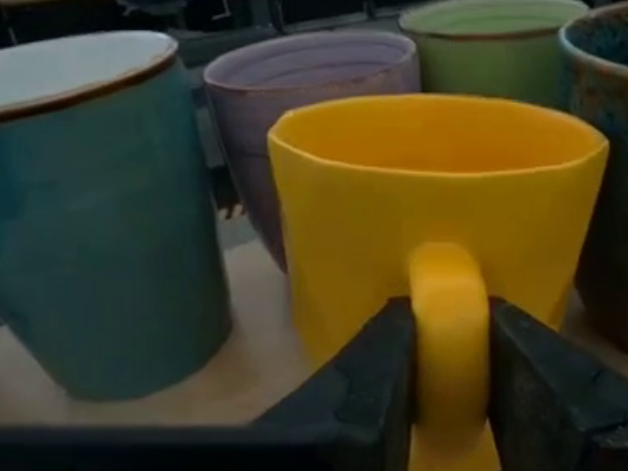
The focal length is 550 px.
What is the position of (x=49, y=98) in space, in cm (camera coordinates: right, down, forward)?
(-7.2, -3.8, 16.3)

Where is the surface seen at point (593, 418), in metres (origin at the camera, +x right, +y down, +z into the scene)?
(0.031, 0.021, 0.057)

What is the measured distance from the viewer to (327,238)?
12.1cm

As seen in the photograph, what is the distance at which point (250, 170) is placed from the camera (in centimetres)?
21.4

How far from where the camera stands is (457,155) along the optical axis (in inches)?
6.76

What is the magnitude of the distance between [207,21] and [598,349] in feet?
9.913

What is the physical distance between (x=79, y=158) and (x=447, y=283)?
0.126 metres

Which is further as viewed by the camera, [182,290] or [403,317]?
[182,290]

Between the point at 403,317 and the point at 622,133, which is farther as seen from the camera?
the point at 622,133

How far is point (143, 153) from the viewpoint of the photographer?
0.618ft

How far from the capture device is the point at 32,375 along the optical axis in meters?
0.246

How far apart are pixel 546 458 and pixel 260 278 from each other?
0.215 metres

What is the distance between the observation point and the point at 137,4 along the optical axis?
115.43 inches

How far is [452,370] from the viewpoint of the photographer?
0.088 meters

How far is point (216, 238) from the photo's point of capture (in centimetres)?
23.0

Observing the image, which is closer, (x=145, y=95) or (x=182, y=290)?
(x=145, y=95)

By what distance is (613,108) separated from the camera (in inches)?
5.44

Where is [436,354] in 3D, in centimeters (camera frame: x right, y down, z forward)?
(2.0, 2.0, 8.8)

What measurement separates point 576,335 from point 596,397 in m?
0.158

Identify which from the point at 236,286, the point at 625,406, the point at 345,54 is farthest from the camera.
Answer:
the point at 236,286

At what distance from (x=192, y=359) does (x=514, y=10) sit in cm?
22.1

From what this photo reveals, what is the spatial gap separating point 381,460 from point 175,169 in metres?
0.159

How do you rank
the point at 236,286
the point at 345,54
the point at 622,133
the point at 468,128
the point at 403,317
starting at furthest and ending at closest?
the point at 236,286 > the point at 345,54 > the point at 468,128 > the point at 622,133 > the point at 403,317
